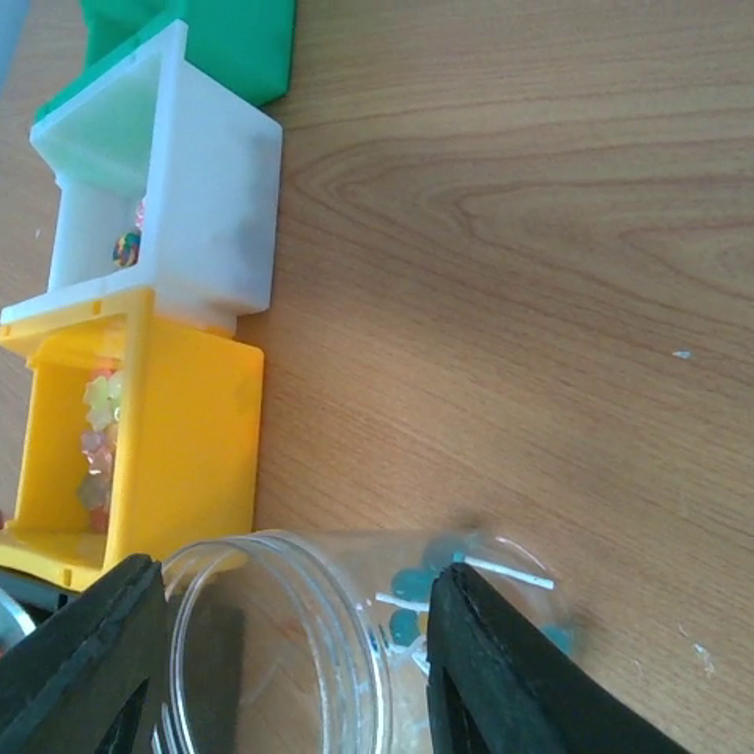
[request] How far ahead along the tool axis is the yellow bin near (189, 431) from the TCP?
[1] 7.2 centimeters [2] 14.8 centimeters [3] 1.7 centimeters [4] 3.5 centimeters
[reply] 2
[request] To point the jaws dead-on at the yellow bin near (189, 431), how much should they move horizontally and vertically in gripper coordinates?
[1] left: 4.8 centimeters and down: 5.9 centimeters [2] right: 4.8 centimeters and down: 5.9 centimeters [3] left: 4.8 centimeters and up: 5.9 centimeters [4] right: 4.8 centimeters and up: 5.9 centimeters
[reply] 1
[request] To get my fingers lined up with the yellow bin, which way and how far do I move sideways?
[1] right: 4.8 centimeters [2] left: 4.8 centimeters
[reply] 2
